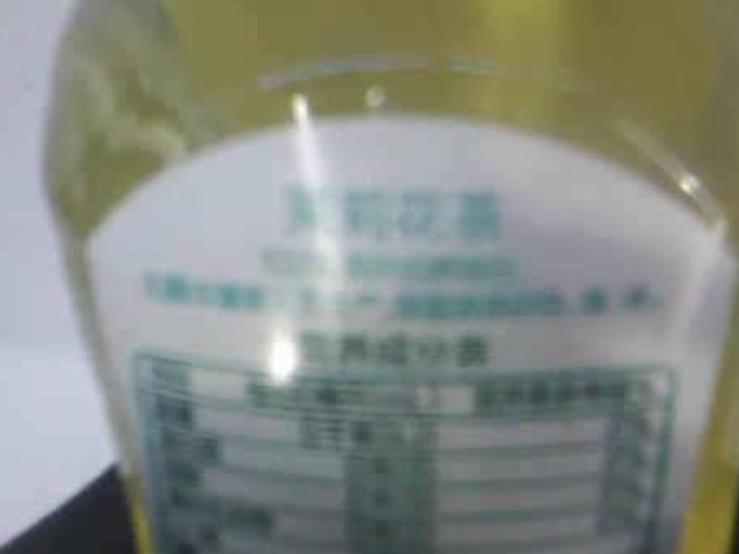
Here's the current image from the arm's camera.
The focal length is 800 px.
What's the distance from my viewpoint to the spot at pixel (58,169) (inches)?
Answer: roughly 4.6 inches
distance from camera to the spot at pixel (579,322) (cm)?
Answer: roughly 5.0 centimeters
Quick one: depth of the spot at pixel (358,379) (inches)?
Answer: roughly 2.1 inches
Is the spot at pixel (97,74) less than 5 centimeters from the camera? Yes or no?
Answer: no
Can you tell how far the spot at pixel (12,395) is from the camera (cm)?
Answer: roughly 13.9 centimeters
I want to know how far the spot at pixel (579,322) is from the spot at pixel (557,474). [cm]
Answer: roughly 1.2 centimeters
